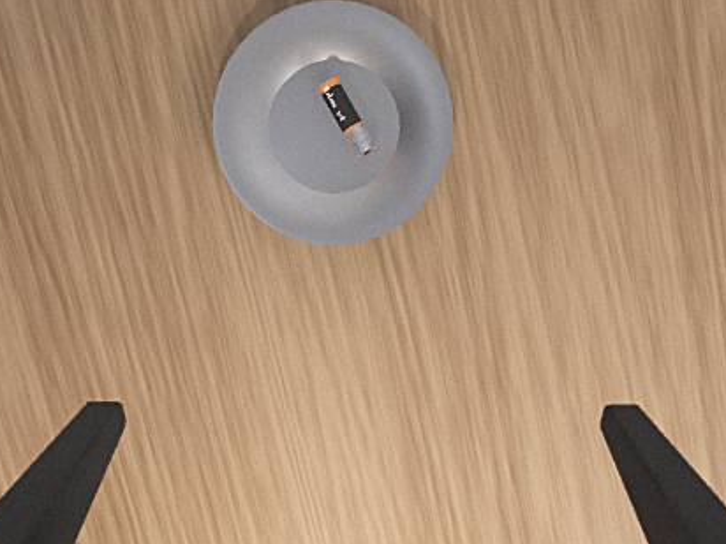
Along the camera's viewing axis, the plate at x=302, y=136 is 38.1 cm out.
The depth at the battery at x=346, y=117 is 36.5 cm.
The distance between the camera and the surface at x=362, y=48 comes out to 36.9 cm.
The camera sees the surface at x=254, y=286 at a depth of 39.6 cm.
The range from the camera to the surface at x=619, y=537 is 40.9 cm.
The depth of the surface at x=682, y=148 is 37.9 cm.
